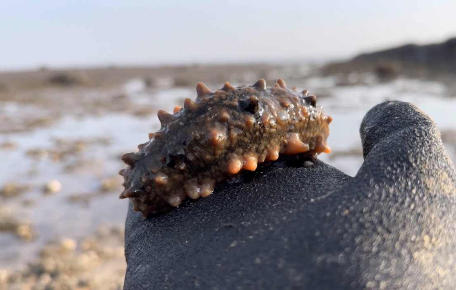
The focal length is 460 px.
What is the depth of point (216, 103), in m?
0.17
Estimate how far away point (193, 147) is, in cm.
16.8
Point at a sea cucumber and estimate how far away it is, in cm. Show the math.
Location: (221, 143)
Edges: (124, 183), (316, 101)
Size in pixels = √((316 − 124)² + (183 − 101)²) = 209 px
Physical size ≈ 7.8 cm
Depth = focal length × physical size ÷ size in pixels = 460 × 7.8 ÷ 209 = 17.2 cm
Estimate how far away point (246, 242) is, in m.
0.14
